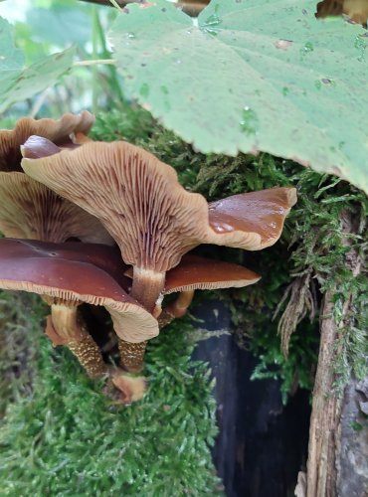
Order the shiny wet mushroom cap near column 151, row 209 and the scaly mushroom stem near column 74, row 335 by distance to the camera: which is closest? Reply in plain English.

In this photo, of the shiny wet mushroom cap near column 151, row 209 and the scaly mushroom stem near column 74, row 335, the one closer to the camera is the shiny wet mushroom cap.

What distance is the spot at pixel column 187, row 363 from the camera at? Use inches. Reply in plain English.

The spot at pixel column 187, row 363 has a depth from the camera of 7.2 in.

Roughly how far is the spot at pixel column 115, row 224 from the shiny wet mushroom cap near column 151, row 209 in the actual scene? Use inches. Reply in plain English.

The distance from the spot at pixel column 115, row 224 to the shiny wet mushroom cap near column 151, row 209 is 0.5 in.

